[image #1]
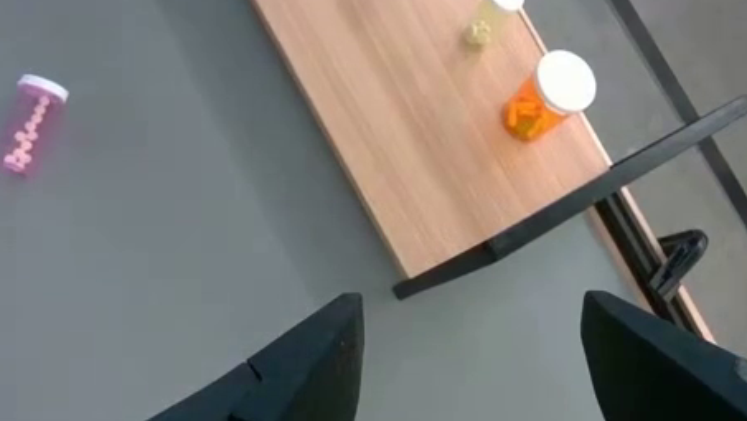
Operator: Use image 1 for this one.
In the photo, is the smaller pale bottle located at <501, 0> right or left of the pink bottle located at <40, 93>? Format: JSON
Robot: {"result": "right"}
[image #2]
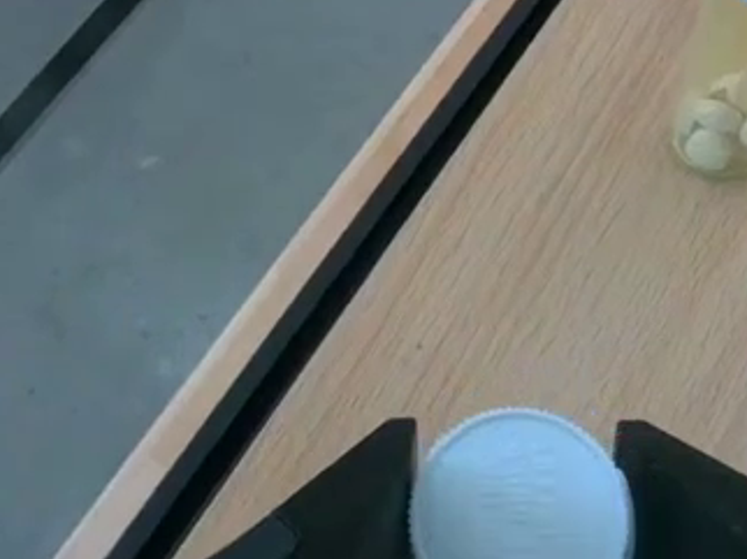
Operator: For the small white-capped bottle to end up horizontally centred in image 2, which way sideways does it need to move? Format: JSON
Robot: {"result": "left"}
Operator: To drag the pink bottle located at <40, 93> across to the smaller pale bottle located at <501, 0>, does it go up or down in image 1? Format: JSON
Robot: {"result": "up"}
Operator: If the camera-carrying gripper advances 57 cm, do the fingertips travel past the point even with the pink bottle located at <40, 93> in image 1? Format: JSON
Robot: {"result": true}
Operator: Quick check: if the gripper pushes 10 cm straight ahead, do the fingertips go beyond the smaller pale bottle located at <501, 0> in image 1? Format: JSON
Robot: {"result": false}
